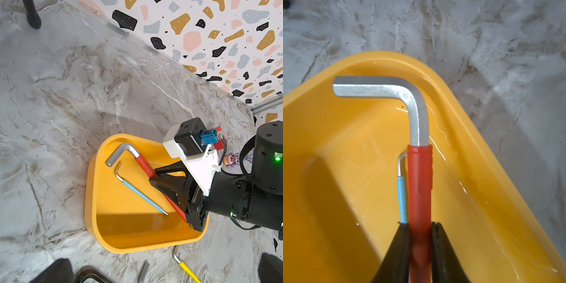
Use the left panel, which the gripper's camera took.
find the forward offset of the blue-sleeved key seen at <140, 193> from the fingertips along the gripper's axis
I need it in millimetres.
235 millimeters

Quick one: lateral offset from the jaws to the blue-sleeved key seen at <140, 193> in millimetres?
48 millimeters to the left

